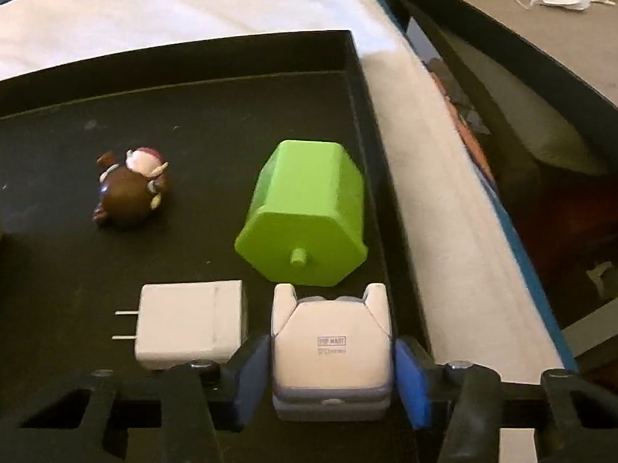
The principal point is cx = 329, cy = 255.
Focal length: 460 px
In cm, what is the displacement from the camera's optical center to the figurine? Use the axes x right, y down, z forward.
(-10.2, -2.2, 21.5)
